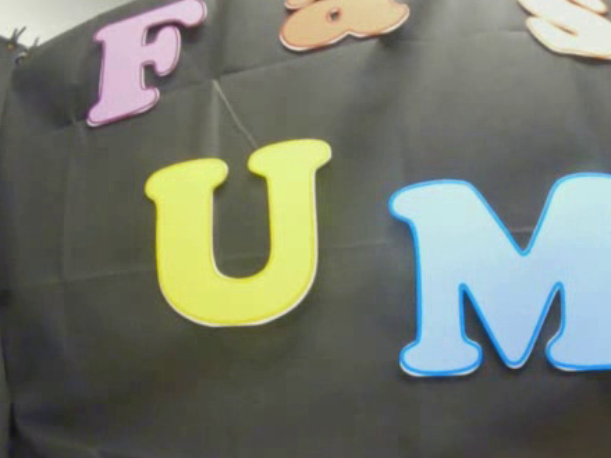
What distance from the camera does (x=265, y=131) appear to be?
80.1cm

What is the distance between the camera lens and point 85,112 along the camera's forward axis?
947 mm

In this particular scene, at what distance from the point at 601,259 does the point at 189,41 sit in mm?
951

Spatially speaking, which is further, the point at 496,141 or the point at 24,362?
the point at 24,362

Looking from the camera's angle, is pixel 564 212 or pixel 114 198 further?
pixel 114 198

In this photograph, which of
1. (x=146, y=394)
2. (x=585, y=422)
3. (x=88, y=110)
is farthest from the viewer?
(x=88, y=110)

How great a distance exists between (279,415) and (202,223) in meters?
0.402

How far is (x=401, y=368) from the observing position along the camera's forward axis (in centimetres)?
63.7

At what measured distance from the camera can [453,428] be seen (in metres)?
0.595

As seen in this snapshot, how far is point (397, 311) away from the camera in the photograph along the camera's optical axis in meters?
0.660

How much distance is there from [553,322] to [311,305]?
0.386 metres

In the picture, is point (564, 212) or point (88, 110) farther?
point (88, 110)

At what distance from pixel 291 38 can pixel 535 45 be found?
0.465 meters

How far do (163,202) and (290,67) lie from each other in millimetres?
377

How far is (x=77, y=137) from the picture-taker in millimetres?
933

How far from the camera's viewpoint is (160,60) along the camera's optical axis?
92.9cm

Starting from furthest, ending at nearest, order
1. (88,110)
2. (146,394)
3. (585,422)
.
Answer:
1. (88,110)
2. (146,394)
3. (585,422)

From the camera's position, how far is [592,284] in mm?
591

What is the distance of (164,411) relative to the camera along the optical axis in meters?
0.722

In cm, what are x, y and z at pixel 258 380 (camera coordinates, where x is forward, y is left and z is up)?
(68.8, 8.1, -27.9)

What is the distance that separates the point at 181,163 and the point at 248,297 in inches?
12.74

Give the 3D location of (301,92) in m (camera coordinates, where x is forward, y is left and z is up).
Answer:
(0.801, 0.010, 0.293)

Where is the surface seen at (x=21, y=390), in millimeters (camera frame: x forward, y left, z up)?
(830, 682, -377)
